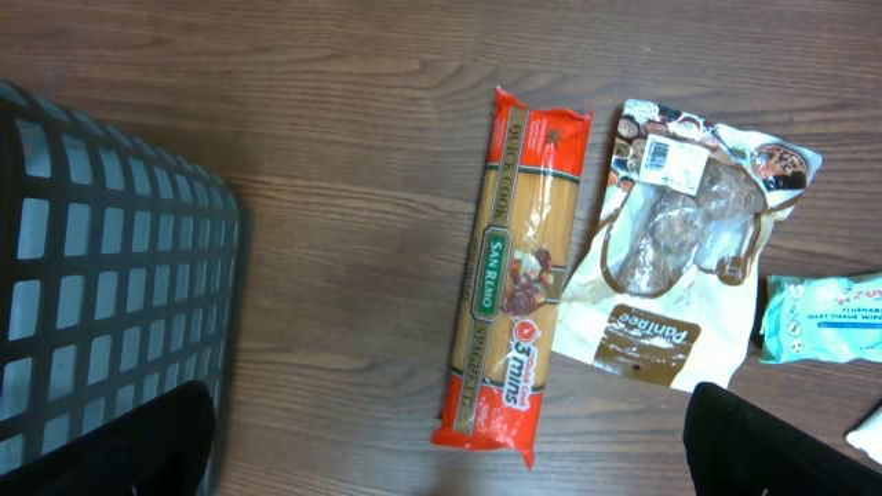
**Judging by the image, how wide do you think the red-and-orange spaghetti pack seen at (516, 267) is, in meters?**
Somewhere near 0.081 meters.

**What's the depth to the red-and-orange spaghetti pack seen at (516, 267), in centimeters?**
About 36.8 centimeters.

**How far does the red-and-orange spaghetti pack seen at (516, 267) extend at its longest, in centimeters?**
28.5 centimeters end to end.

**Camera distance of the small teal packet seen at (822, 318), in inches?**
It's about 14.0 inches away.

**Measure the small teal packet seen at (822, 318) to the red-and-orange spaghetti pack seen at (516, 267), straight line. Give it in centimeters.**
It comes to 24.7 centimeters.

